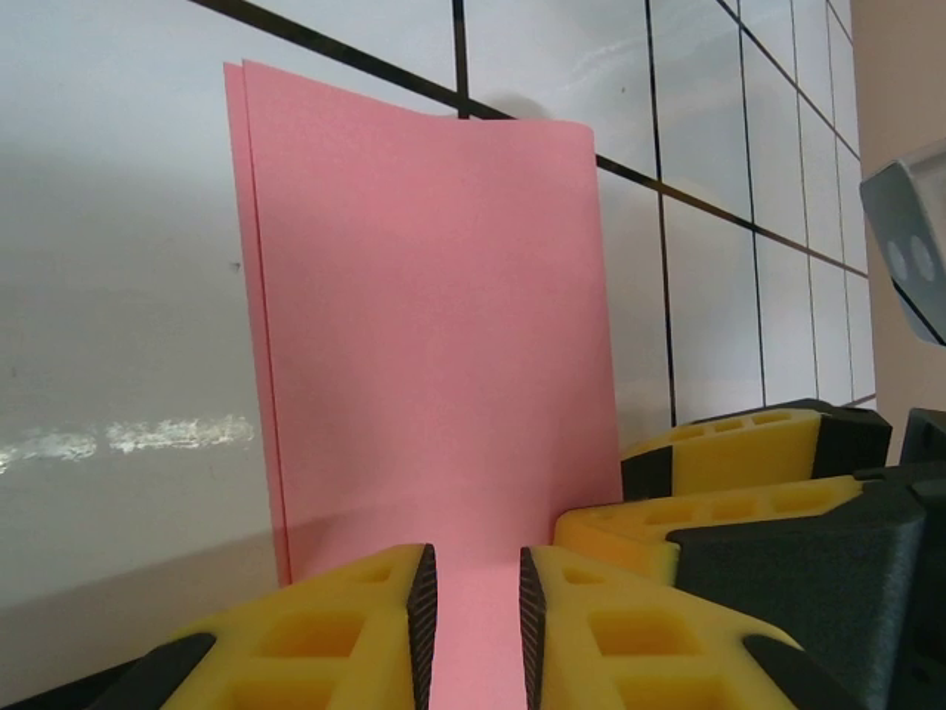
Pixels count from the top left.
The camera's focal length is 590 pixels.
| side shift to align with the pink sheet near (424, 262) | left 0.011 m |
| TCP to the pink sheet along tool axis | 0.050 m |
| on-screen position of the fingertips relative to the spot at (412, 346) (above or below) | below |
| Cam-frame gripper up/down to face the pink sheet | up |
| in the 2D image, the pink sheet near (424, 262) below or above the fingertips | above |
